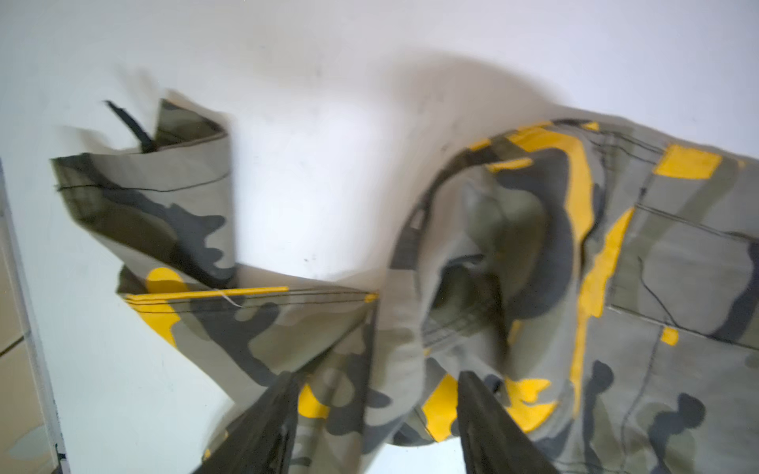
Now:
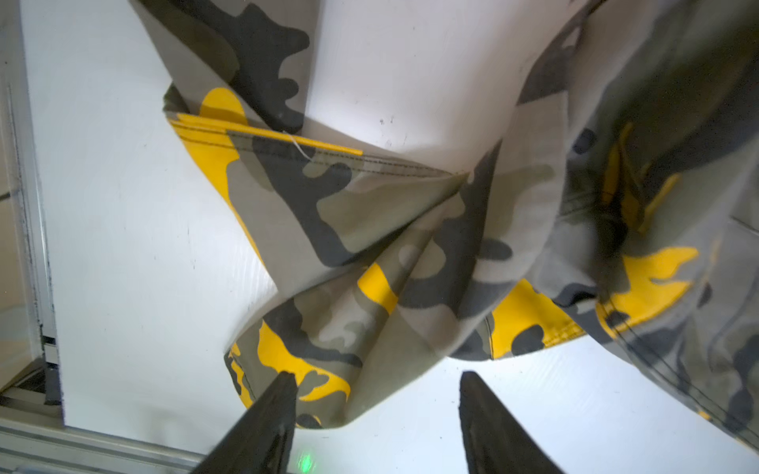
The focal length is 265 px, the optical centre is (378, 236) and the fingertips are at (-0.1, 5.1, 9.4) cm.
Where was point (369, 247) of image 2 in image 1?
[301, 368]
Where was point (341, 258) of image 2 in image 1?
[279, 382]
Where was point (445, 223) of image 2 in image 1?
[351, 359]
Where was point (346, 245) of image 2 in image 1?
[278, 374]
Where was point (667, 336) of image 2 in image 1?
[552, 443]
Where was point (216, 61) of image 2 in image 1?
[154, 248]
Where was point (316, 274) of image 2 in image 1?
[263, 394]
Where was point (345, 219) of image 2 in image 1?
[274, 353]
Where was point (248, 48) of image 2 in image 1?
[179, 231]
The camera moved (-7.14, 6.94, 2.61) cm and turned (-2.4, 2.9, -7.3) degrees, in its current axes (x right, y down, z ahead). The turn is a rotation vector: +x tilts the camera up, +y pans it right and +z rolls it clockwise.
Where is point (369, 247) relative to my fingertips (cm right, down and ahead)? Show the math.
Match in image 1: (301, 368)
Lens distortion: small, but non-square pixels can throw off triangulation
Depth ≈ 17.3 cm
Right of the camera = (x − centre x) × depth / focal length = (369 − 378) × 17.3 / 265 = -0.6 cm
Down from the camera = (y − centre y) × depth / focal length = (247 − 236) × 17.3 / 265 = 0.7 cm
From the fingertips = (right, down, depth) − fingertips = (-0.6, 0.7, 17.3) − (-0.1, 5.1, 9.4) = (-0.5, -4.4, 7.9) cm
Is that point where the fingertips would close? no
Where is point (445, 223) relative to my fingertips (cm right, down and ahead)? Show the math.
Match in image 1: (351, 359)
Lens distortion: small
Without the rotation = (351, 359) rotated by (2.4, -2.9, 7.3) degrees = (323, 341)
Shift in x = 323 − 445 = -122 px
Pixels from centre = 323 − 378 = -55 px
Depth = (focal length × move right − pixels from centre × move ahead) / shift = (265 × (-7.14) − (-55) × 2.61) / (-122) = (-1892.1 − (-143.55)) / (-122) = -1748.55 / (-122) = 14.3 cm
Right of the camera = (x − centre x) × depth / focal length = (445 − 378) × 14.3 / 265 = 3.6 cm
Down from the camera = (y − centre y) × depth / focal length = (223 − 236) × 14.3 / 265 = -0.7 cm
From the fingertips = (right, down, depth) − fingertips = (3.6, -0.7, 14.3) − (-0.1, 5.1, 9.4) = (3.7, -5.8, 4.9) cm
Is that point where the fingertips would close? no
